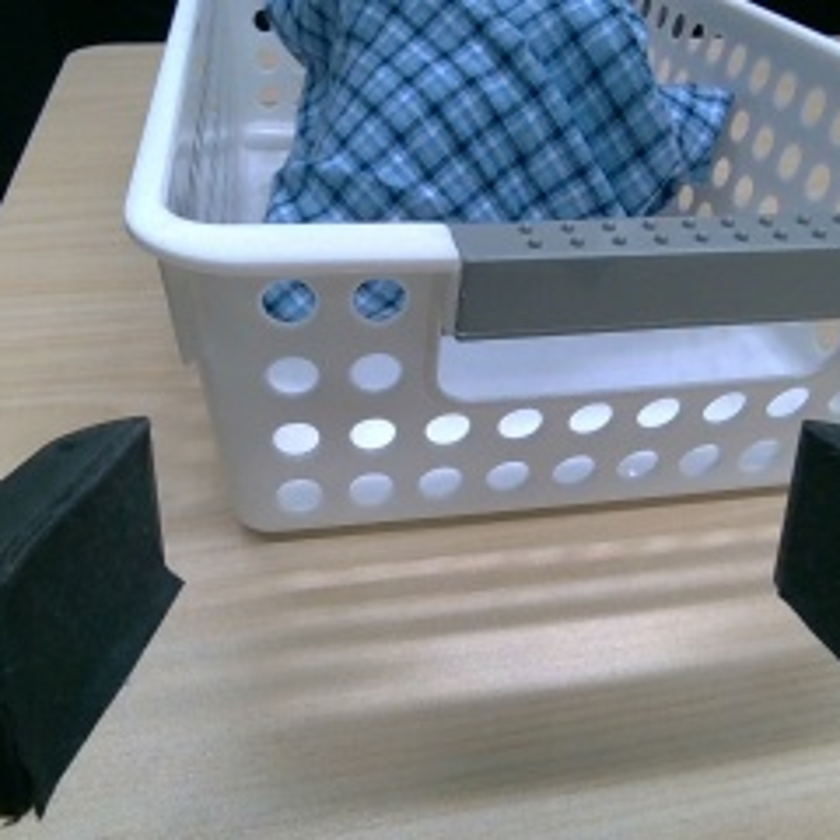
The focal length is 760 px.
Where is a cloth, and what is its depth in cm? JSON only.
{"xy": [488, 113], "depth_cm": 17.9}
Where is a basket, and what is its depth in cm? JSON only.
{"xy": [596, 358], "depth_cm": 21.2}
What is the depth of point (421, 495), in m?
0.154
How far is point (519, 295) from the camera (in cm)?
10.8
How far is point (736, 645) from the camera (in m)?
0.146
